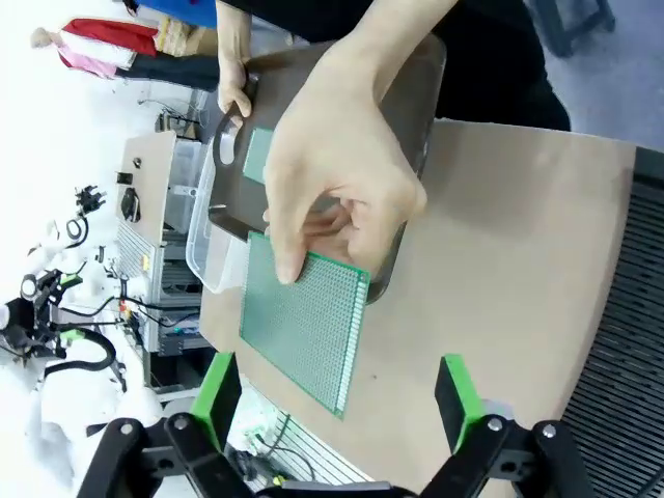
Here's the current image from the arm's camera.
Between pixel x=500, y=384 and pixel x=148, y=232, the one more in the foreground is pixel x=500, y=384.
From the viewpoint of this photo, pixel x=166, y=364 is 257.6 centimeters away.
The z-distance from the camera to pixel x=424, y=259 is 52.6 centimeters.
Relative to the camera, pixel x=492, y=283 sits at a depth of 45.2 centimeters.
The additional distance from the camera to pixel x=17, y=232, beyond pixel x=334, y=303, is 206.4 centimeters.
